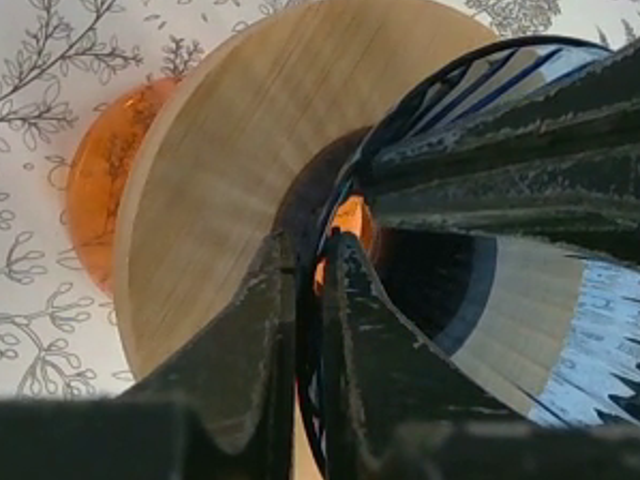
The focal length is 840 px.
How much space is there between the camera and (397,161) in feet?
0.458

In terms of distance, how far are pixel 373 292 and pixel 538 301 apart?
87 mm

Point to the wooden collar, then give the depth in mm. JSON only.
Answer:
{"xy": [225, 146], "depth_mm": 168}

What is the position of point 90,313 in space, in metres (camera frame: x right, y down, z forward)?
(-0.082, 0.026, 0.303)

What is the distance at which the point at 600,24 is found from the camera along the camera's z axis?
402 millimetres

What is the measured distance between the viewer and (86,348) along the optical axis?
305 mm

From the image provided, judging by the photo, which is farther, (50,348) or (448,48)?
(50,348)

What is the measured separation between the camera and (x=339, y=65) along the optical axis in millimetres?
177

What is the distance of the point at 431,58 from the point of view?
187 mm

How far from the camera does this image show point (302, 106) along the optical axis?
174 millimetres

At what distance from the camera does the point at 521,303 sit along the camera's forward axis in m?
0.193

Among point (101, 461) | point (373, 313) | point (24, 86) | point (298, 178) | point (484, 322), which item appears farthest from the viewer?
point (24, 86)

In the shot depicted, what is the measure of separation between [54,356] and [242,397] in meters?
0.237

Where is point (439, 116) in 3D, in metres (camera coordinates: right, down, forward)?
(0.021, -0.022, 0.146)

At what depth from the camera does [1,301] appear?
28.8cm

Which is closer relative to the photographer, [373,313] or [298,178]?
[373,313]

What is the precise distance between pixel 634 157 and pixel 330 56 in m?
0.083

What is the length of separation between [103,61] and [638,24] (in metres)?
0.272
